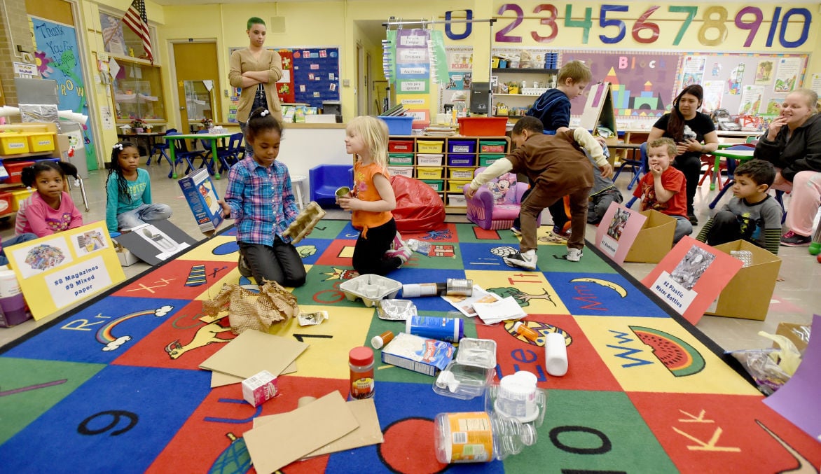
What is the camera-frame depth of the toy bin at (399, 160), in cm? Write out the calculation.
Opposite edges: (388, 159), (413, 159)
Real size across the line of sight: about 26.8 cm
Apparent size = 413 - 388 = 25 px
Focal length: about 440 px
Distance from the camera = focal length * real size / apparent size = 440 * 26.8 / 25 = 471.7 cm
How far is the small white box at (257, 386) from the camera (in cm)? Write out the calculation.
Opposite edges: (243, 396), (277, 379)
Real size across the line of sight: about 14.5 cm
Apparent size = sqrt((277 - 243)^2 + (396 - 379)^2) = 38 px
Distance from the camera = focal length * real size / apparent size = 440 * 14.5 / 38 = 167.9 cm
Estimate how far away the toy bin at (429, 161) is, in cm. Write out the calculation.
Opposite edges: (416, 160), (442, 160)
Real size across the line of sight: about 28.5 cm
Apparent size = 442 - 416 = 26 px
Distance from the camera = focal length * real size / apparent size = 440 * 28.5 / 26 = 482.3 cm
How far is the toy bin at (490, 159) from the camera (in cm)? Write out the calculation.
Opposite edges: (478, 156), (505, 156)
Real size across the line of sight: about 27.9 cm
Apparent size = 505 - 478 = 27 px
Distance from the camera = focal length * real size / apparent size = 440 * 27.9 / 27 = 454.7 cm
